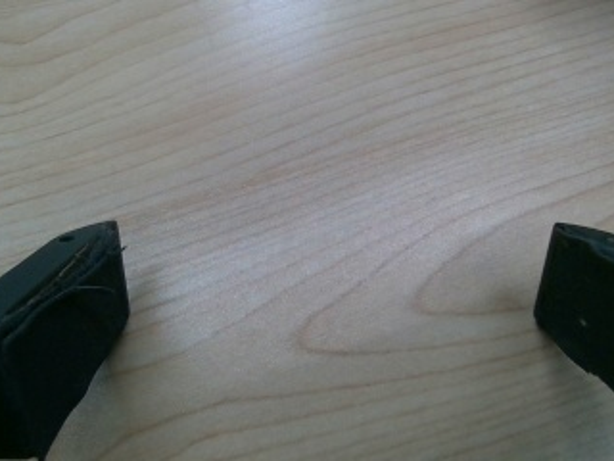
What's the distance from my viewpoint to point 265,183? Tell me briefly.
Estimated at 10.9 centimetres.
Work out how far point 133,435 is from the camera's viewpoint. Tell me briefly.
Looks like 8.3 centimetres.
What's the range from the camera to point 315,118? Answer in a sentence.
I'd estimate 11.8 centimetres.
